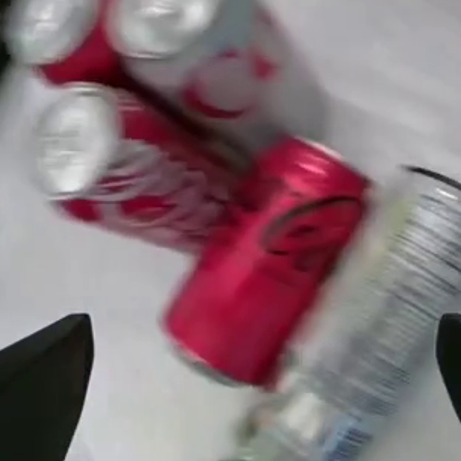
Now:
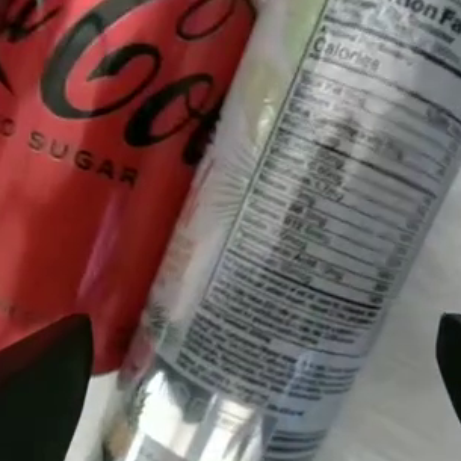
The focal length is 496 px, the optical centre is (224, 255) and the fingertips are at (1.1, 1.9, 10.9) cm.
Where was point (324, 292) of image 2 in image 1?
[383, 360]
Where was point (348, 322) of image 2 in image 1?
[392, 378]
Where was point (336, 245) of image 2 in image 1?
[391, 339]
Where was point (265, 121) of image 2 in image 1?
[365, 275]
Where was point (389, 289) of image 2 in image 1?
[415, 365]
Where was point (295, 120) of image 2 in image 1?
[379, 278]
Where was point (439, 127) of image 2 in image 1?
[447, 292]
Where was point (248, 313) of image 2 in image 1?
[343, 364]
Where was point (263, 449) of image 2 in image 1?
[343, 436]
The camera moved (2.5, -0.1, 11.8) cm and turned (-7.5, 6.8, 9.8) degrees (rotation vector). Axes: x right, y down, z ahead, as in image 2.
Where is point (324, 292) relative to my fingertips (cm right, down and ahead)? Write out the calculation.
Same point in image 1: (383, 360)
Lens distortion: small
With the camera's turn undone = (383, 360) rotated by (7.5, -6.8, -9.8) degrees = (328, 269)
Disparity in y = 269 - 292 = -23 px
Pixels from centre = 269 - 255 = 14 px
Depth = (focal length * move down - pixels from centre * move ahead) / disparity = (496 * (-0.1) - 14 * 11.8) / (-23) = (-49.6 - 165.2) / (-23) = -214.8 / (-23) = 9.3 cm
Right of the camera = (x - centre x) * depth / focal length = (324 - 224) * 9.3 / 496 = 1.9 cm
Down from the camera = (y - centre y) * depth / focal length = (292 - 255) * 9.3 / 496 = 0.7 cm
From the fingertips = (right, down, depth) - fingertips = (1.9, 0.7, 9.3) - (1.1, 1.9, 10.9) = (0.8, -1.2, -1.6) cm
Between the fingers? maybe
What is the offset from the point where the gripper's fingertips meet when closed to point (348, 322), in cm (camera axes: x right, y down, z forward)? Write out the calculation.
Same point in image 1: (392, 378)
Lens distortion: small
With the camera's turn undone = (392, 378) rotated by (7.5, -6.8, -9.8) degrees = (338, 285)
Disparity in y = 285 - 322 = -37 px
Pixels from centre = 285 - 255 = 30 px
Depth = (focal length * move down - pixels from centre * move ahead) / disparity = (496 * (-0.1) - 30 * 11.8) / (-37) = (-49.6 - 354) / (-37) = -403.6 / (-37) = 10.9 cm
Right of the camera = (x - centre x) * depth / focal length = (348 - 224) * 10.9 / 496 = 2.7 cm
Down from the camera = (y - centre y) * depth / focal length = (322 - 255) * 10.9 / 496 = 1.5 cm
From the fingertips = (right, down, depth) - fingertips = (2.7, 1.5, 10.9) - (1.1, 1.9, 10.9) = (1.6, -0.4, 0.0) cm
Between the fingers? yes
